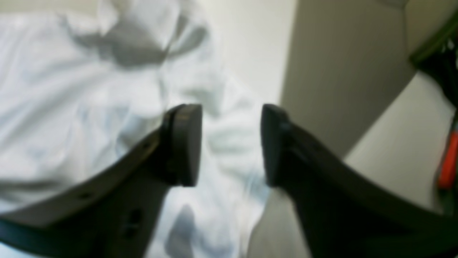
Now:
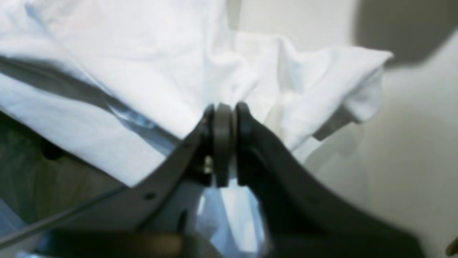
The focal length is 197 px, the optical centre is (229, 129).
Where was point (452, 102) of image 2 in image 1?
hidden
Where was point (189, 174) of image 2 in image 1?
on the gripper
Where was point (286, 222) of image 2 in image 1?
on the gripper
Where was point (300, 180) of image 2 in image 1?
on the gripper
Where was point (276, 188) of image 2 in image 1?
on the gripper
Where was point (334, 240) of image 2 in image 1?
on the gripper
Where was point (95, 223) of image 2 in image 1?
on the gripper
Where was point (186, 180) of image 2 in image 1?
on the gripper
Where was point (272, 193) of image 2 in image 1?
on the gripper
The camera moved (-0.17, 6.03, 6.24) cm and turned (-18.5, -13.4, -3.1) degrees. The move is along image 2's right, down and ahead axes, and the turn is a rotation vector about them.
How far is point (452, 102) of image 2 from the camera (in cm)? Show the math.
Same point in image 1: hidden, so can't triangulate
Estimated depth ≈ 15.9 cm
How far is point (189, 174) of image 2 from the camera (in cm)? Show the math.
Same point in image 1: it moves with the camera, so can't triangulate
Estimated depth ≈ 7.0 cm
